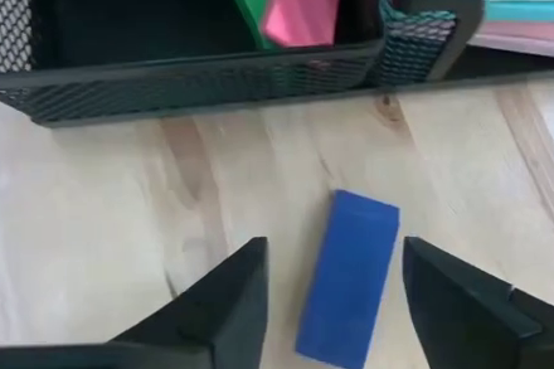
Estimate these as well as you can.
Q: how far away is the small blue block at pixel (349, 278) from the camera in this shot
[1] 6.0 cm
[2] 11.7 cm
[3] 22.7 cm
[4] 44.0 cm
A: 2
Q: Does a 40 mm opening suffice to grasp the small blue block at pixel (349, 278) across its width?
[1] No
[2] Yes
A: 2
